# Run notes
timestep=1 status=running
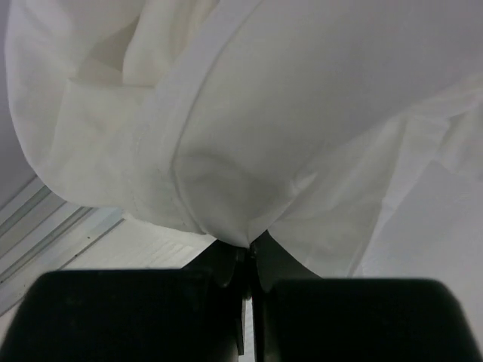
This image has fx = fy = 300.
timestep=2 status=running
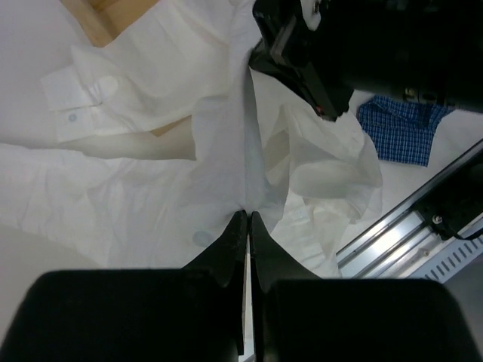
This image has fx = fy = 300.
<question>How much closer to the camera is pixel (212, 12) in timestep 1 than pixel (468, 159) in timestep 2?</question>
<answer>0.296 m</answer>
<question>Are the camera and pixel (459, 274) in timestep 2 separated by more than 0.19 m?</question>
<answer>yes</answer>
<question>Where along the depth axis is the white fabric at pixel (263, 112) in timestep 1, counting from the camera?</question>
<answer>0.155 m</answer>
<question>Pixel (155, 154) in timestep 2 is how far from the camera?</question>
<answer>0.448 m</answer>
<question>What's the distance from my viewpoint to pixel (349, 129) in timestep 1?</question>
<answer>0.165 m</answer>
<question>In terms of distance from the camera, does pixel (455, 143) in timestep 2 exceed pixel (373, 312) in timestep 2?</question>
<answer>yes</answer>
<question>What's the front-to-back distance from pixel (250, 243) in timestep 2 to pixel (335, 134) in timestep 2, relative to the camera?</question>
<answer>0.220 m</answer>
